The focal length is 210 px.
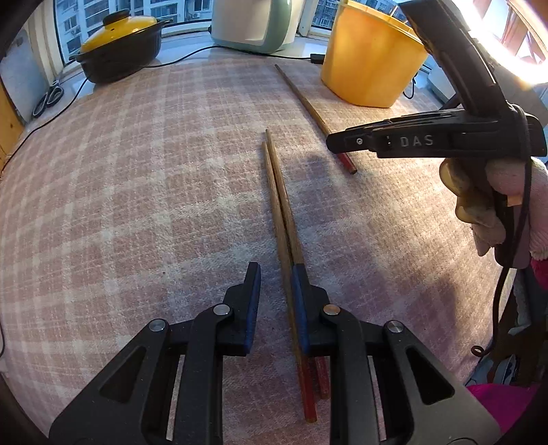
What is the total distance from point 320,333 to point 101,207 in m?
0.17

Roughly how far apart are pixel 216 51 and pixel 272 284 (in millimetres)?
377

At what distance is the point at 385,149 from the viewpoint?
4.25 inches

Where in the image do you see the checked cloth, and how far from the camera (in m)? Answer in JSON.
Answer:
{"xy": [137, 192], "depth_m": 0.140}

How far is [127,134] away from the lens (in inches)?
6.42

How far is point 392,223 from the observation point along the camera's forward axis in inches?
6.60

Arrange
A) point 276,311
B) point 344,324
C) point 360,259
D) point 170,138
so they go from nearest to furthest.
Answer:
point 344,324
point 276,311
point 360,259
point 170,138

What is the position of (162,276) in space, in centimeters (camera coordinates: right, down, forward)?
(-7.1, 3.8, 11.7)

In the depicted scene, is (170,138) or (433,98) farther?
(433,98)

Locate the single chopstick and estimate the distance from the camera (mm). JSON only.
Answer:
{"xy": [306, 104], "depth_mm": 221}

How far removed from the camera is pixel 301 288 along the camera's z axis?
0.295 ft

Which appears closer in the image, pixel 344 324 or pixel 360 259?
pixel 344 324

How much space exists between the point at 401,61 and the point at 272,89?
17.5 centimetres

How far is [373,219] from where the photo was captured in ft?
0.54

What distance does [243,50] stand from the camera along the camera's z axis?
282mm

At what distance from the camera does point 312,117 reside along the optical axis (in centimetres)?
21.4

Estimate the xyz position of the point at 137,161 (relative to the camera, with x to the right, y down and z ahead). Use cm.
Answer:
(-11.9, -4.8, 15.2)

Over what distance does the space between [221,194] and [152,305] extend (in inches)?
3.62

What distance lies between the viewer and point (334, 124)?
0.21 meters
